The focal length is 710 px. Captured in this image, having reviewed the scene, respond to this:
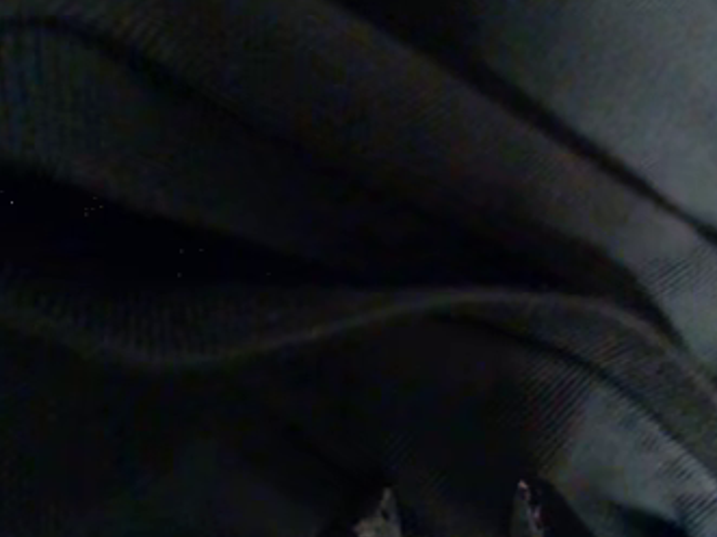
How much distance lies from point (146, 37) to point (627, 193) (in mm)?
71

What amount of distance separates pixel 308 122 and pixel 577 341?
49 millimetres

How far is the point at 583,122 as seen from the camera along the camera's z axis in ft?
0.37

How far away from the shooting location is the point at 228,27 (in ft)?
0.27

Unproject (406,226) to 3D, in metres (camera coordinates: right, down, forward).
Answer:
(0.007, -0.006, 0.097)

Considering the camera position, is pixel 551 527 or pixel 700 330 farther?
pixel 700 330

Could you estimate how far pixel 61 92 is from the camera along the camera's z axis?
78 mm

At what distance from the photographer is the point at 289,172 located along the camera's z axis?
0.294 ft

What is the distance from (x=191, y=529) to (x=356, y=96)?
0.06m

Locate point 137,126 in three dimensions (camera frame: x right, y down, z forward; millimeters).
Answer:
(-24, -16, 82)

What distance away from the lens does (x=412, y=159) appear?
0.09 m

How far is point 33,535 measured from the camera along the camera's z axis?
0.09 meters

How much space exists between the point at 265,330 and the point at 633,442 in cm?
5.7

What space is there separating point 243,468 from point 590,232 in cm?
6.0

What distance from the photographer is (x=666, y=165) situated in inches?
4.65

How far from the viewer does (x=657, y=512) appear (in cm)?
10.5

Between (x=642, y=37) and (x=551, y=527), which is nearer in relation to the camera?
(x=551, y=527)

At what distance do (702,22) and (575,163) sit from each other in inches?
1.69

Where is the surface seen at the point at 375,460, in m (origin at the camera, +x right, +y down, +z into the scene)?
(0.003, 0.027, 0.101)

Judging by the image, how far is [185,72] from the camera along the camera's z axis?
82 mm
